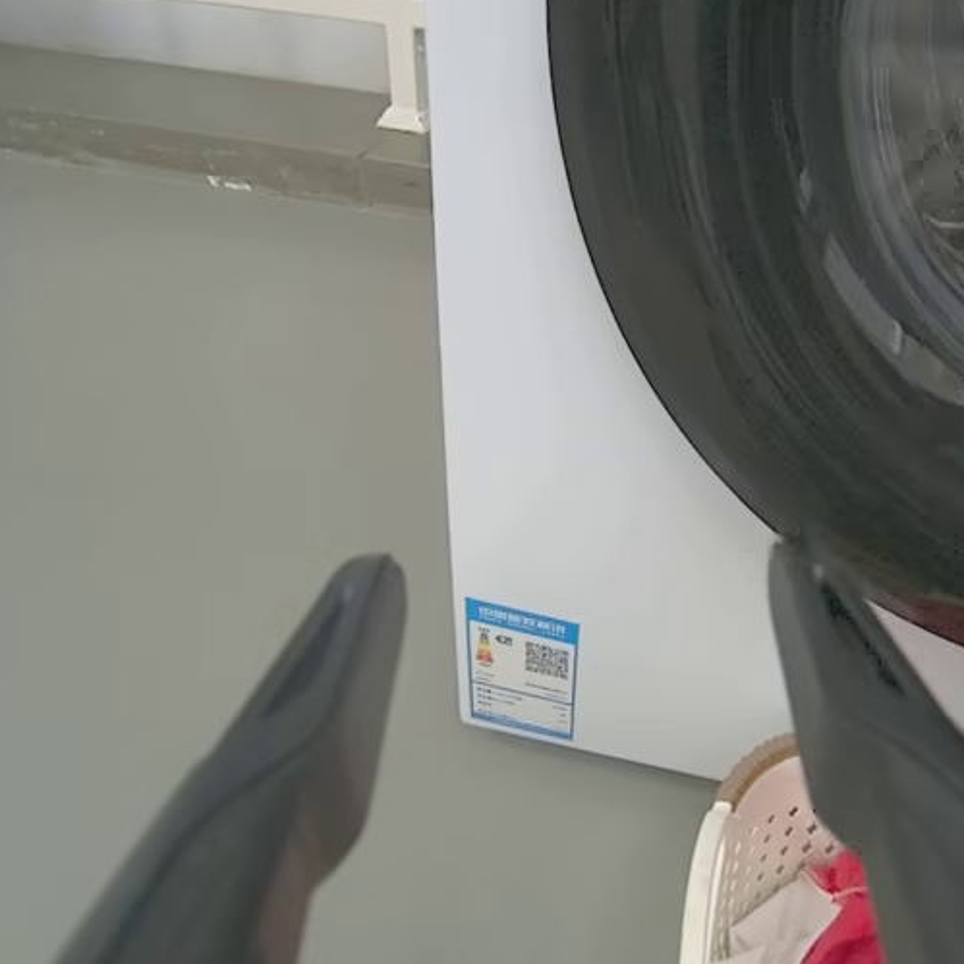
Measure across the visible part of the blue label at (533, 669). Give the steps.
Actual span ≈ 6.5 cm
Edge pixels: (466, 668), (576, 671)
Span in the image = √((576 - 466)² + (671 - 668)²) = 110 px
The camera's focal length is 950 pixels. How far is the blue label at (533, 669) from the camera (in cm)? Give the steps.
Distance = focal length · actual span / span in the image = 950 · 6.5 / 110 = 56.1 cm
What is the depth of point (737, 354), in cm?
35.1
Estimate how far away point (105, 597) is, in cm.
65.1
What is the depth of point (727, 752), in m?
0.525
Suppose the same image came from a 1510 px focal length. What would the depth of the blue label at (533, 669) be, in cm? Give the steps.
Distance = focal length · actual span / span in the image = 1510 · 6.5 / 110 = 89.2 cm
